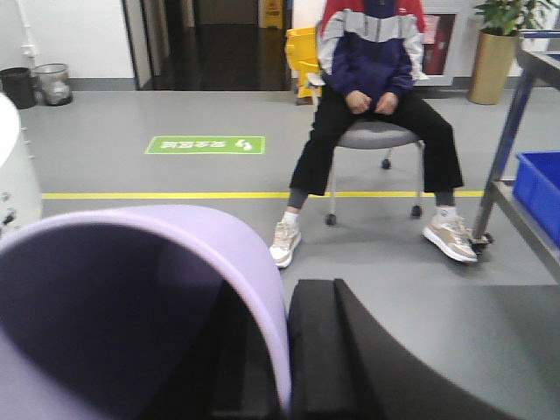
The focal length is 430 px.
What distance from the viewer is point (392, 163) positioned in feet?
8.400

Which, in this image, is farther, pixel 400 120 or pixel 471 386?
pixel 400 120

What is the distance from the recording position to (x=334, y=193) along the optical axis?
80.80 inches

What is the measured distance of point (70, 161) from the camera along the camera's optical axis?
2.647 meters

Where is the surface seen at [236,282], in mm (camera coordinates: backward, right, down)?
(-87, -9, 18)

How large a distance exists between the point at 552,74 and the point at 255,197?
1.414m

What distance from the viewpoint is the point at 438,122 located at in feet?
6.081

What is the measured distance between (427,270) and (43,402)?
71.08 inches

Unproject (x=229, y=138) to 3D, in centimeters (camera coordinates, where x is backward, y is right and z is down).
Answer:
(-292.0, -33.7, -37.9)

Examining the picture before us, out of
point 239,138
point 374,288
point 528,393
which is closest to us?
point 528,393

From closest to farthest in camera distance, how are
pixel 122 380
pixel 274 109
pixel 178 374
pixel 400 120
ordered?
1. pixel 178 374
2. pixel 122 380
3. pixel 400 120
4. pixel 274 109

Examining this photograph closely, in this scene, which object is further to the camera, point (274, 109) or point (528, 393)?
point (274, 109)

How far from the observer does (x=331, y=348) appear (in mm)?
86

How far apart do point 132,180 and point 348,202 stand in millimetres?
1215

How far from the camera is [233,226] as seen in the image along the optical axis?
12.0 centimetres

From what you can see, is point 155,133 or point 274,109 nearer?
point 155,133

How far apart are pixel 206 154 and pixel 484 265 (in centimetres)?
169.2

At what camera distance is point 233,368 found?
8.2 cm

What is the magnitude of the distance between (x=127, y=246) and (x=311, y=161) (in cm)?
174.6

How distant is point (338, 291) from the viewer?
0.103 meters

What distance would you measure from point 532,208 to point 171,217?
160.1 centimetres

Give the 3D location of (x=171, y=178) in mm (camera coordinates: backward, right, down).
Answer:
(-2461, -612, -89)

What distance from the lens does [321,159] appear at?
73.45 inches
